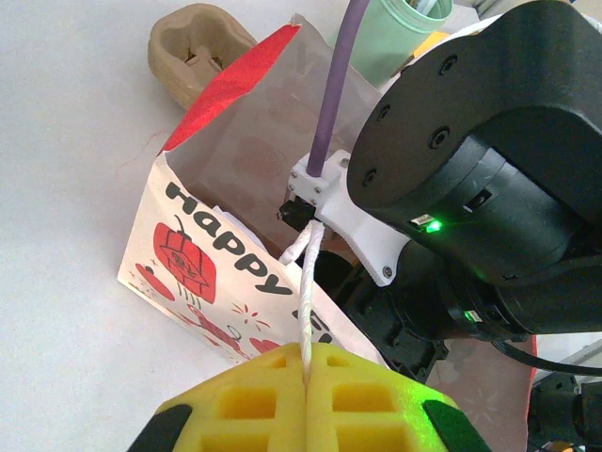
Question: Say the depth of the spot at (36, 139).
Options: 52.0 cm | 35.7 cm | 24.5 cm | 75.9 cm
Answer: 35.7 cm

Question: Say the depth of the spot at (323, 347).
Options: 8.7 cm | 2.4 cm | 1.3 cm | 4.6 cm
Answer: 8.7 cm

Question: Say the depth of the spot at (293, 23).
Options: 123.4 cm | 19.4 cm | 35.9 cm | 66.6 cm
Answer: 19.4 cm

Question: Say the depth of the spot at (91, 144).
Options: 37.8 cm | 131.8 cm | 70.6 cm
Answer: 37.8 cm

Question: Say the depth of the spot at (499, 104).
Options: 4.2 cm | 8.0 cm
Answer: 8.0 cm

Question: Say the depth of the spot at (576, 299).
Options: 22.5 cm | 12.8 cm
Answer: 12.8 cm

